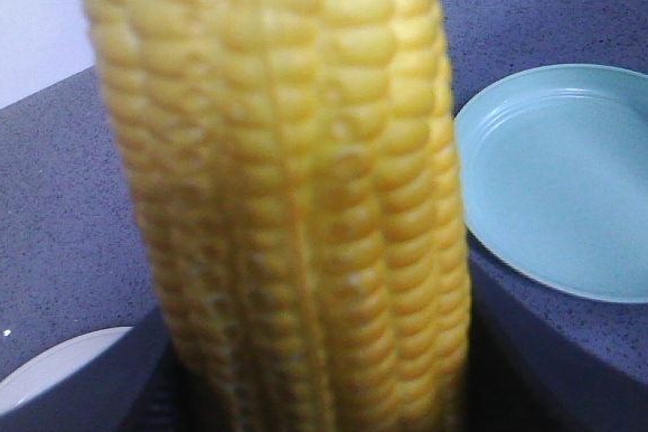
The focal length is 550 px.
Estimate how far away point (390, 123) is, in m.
0.07
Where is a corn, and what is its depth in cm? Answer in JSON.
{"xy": [269, 39], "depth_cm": 6.3}
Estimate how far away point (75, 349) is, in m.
0.35
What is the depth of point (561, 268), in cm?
35.0
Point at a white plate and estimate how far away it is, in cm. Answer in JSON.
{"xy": [65, 358], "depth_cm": 34.8}
